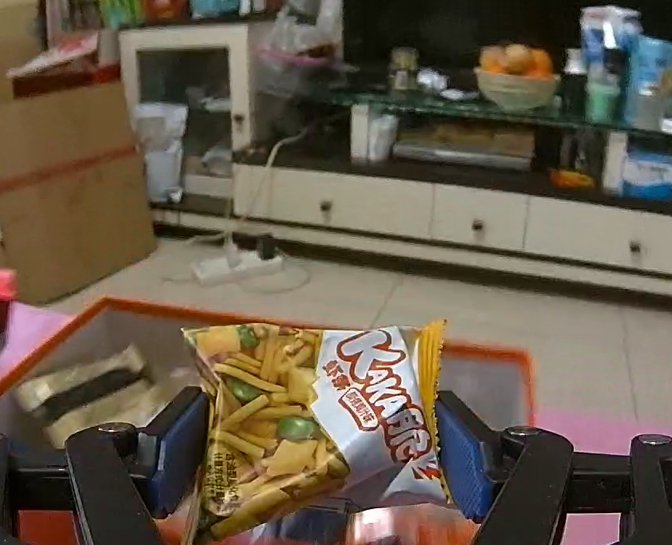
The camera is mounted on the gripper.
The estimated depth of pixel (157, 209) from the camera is one hundred seventy-eight centimetres.
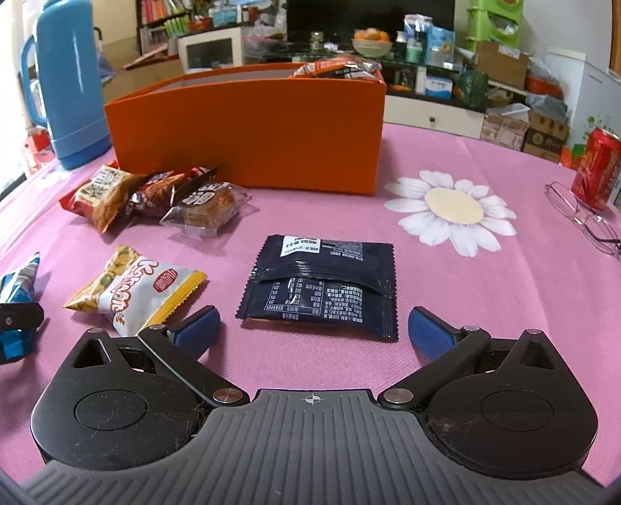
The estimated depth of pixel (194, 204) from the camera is nineteen centimetres.
